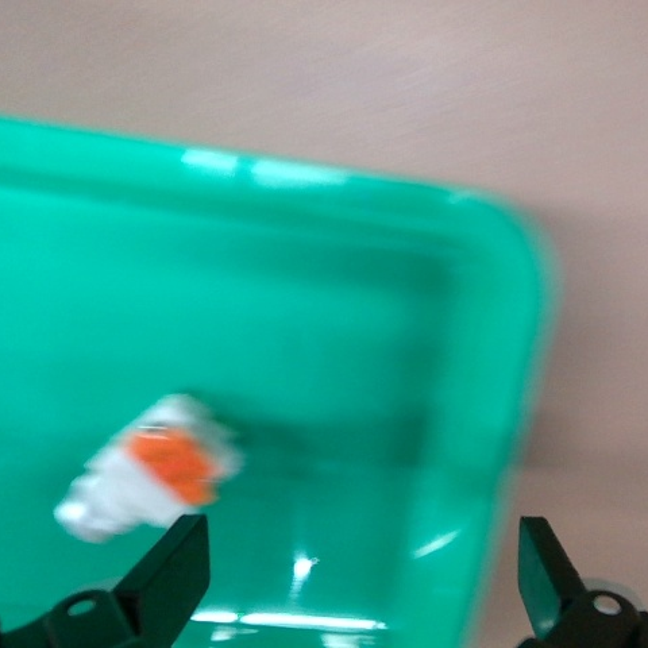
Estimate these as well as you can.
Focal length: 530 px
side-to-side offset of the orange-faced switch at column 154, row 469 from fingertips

0.085 metres to the left, approximately.

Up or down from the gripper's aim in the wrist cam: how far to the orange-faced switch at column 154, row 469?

Jog 0.004 metres up.

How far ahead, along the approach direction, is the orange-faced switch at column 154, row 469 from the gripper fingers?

Approximately 0.039 metres.

